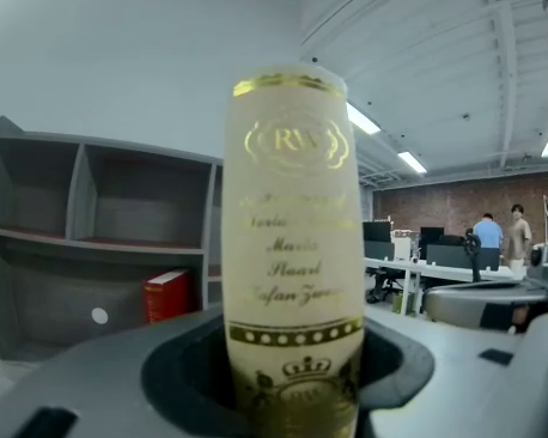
Between point (244, 65) and point (389, 248), the one that lies farther from the camera is point (389, 248).
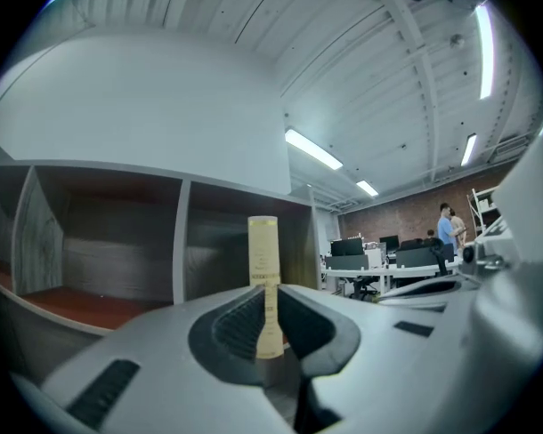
Between point (344, 163) and point (334, 135), the one that lies farther from the camera is point (344, 163).
